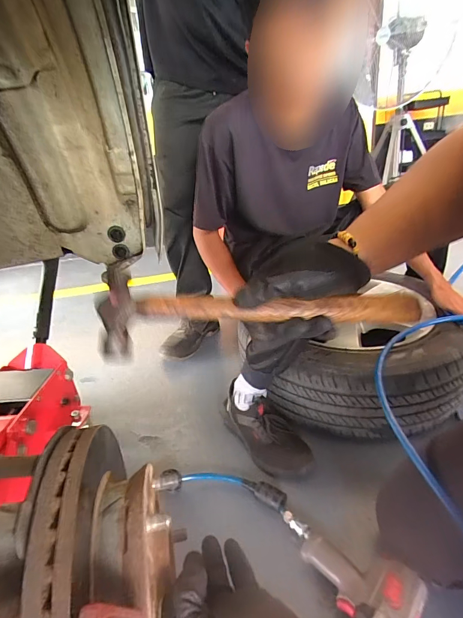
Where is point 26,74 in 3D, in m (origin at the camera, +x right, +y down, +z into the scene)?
(-0.206, -0.236, 0.357)

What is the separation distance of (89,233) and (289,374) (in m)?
0.517

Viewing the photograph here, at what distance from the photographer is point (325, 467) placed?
0.756 m

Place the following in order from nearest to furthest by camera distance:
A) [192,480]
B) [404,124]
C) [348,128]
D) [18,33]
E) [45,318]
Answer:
[18,33] < [192,480] < [348,128] < [45,318] < [404,124]

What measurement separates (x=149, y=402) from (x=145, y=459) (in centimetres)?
21.2

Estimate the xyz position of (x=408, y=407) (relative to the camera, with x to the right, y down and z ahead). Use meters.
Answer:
(0.382, 0.211, 0.767)

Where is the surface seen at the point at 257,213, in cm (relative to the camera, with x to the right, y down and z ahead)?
(6.8, -24.9, 92.5)

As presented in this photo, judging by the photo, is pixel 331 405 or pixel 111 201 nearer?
pixel 111 201

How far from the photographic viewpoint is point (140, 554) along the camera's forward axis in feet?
0.798

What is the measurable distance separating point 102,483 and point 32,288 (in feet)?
5.453

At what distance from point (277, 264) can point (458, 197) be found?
217mm

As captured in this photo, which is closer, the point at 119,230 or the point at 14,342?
the point at 119,230

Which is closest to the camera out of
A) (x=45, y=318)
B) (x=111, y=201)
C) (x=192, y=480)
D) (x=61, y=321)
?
(x=111, y=201)

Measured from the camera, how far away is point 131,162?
1.458ft

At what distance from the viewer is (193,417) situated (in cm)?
98.1

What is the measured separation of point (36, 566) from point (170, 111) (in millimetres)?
969

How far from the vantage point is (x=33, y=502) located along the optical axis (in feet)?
0.745

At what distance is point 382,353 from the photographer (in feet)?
2.464

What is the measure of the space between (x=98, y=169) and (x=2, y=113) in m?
0.115

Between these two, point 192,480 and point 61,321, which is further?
point 61,321

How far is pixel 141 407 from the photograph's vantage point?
100.8cm

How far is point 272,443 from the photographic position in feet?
2.608

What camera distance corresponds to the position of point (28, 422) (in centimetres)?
78.6
